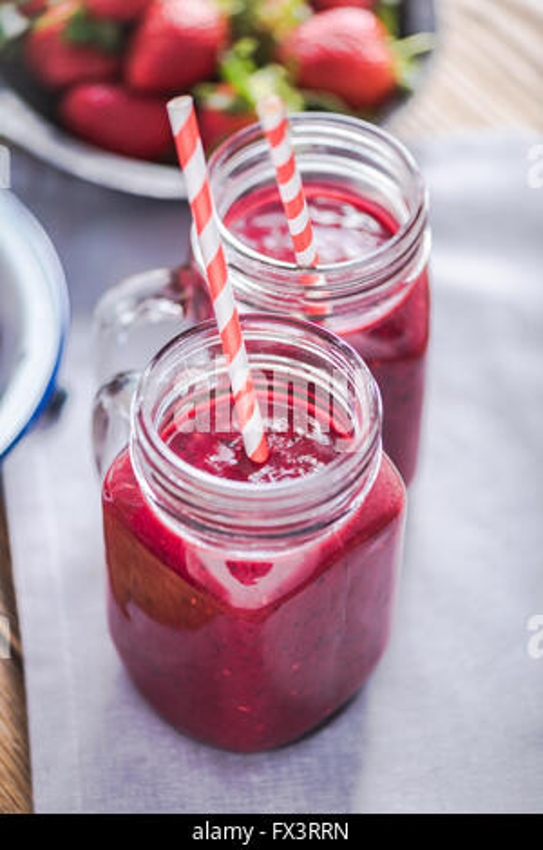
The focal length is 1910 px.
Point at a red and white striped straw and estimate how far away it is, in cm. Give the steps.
Location: (216, 273)
Edges: (180, 100), (259, 462)
Apparent size = sqrt((259 - 180)^2 + (462 - 100)^2) = 371 px
True size ≈ 9.6 cm
Depth = focal length * true size / apparent size = 1910 * 9.6 / 371 = 49.4 cm
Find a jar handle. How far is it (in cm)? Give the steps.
Location: (136, 344)
Edges: (98, 471), (171, 270)
Apparent size = sqrt((171 - 98)^2 + (471 - 270)^2) = 214 px
True size ≈ 6.6 cm
Depth = focal length * true size / apparent size = 1910 * 6.6 / 214 = 58.9 cm
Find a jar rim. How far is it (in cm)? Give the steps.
Location: (252, 491)
Edges: (131, 440), (381, 413)
Apparent size = sqrt((381 - 131)^2 + (440 - 413)^2) = 251 px
True size ≈ 6.5 cm
Depth = focal length * true size / apparent size = 1910 * 6.5 / 251 = 49.5 cm
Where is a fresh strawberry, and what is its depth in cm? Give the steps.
Location: (342, 56)
Edges: (292, 33), (397, 82)
Apparent size = sqrt((397 - 292)^2 + (82 - 33)^2) = 116 px
True size ≈ 4.2 cm
Depth = focal length * true size / apparent size = 1910 * 4.2 / 116 = 69.2 cm
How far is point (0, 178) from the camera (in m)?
0.688
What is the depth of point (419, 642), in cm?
58.3
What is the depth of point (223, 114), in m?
0.678
